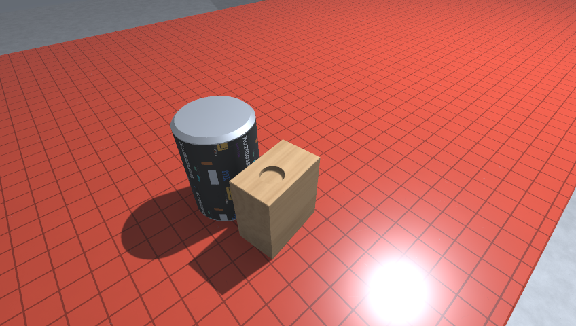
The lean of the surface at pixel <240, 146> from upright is 0 degrees.
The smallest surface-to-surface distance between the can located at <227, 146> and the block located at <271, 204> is 0.8 centimeters.
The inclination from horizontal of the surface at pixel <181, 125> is 1 degree.
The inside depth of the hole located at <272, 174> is 0.4 centimeters.
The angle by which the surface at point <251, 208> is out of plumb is 0 degrees.
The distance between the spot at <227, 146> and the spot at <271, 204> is 6.0 centimeters.
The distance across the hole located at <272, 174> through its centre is 2.2 centimeters.
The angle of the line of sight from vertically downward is 47 degrees.
